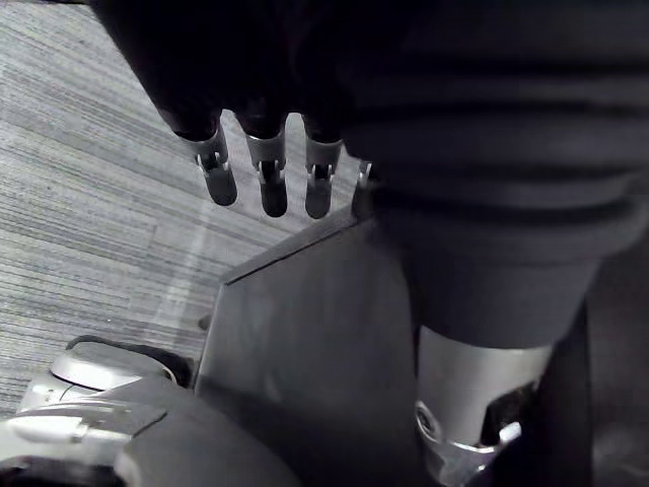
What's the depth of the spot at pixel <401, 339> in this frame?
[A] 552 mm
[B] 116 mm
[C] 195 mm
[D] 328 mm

[B] 116 mm

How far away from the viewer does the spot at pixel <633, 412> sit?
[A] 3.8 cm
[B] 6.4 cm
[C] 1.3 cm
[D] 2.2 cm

[B] 6.4 cm

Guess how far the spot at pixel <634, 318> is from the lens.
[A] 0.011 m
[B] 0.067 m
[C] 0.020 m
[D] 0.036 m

[B] 0.067 m

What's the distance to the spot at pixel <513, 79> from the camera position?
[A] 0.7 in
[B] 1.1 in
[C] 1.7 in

[C] 1.7 in

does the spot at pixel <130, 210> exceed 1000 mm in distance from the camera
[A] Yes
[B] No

[B] No

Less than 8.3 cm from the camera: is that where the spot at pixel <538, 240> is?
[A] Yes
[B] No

[A] Yes

